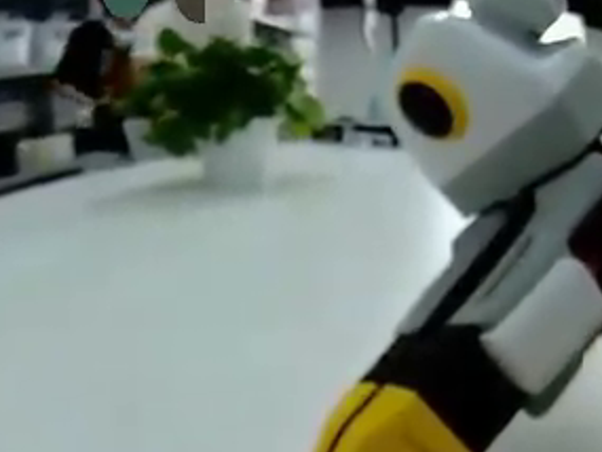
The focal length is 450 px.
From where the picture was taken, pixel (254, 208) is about 25.2 inches away.
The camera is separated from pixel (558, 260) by 3.8 inches.
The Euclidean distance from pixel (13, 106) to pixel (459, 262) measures 113.4 inches.
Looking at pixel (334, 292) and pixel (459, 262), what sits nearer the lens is pixel (459, 262).
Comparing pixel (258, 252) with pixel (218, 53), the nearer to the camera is pixel (258, 252).
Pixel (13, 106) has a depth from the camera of 90.2 inches.
